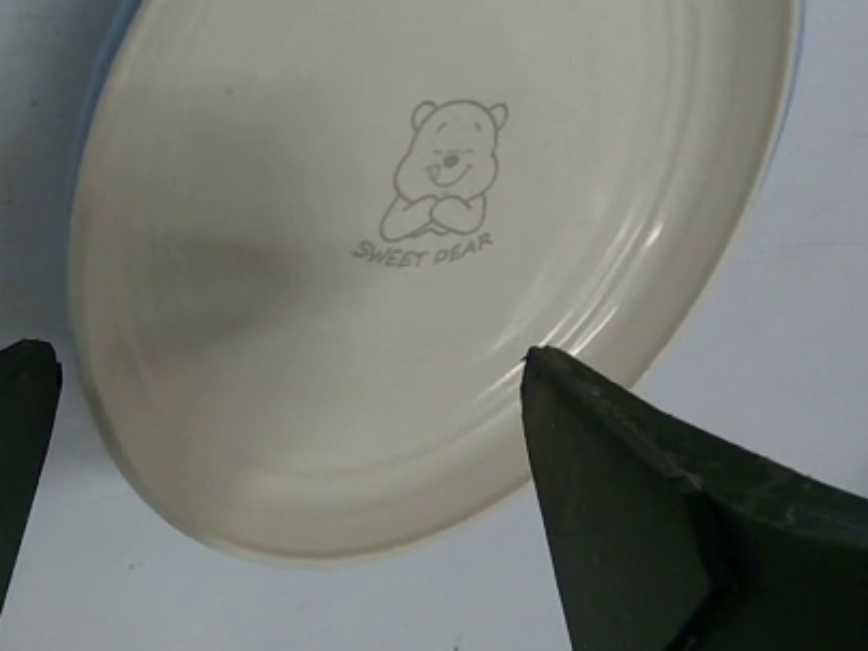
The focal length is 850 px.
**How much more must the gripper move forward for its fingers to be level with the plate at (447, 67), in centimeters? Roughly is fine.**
That'd be 8 cm.

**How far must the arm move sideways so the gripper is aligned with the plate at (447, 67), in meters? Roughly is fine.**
It's 0.04 m right.

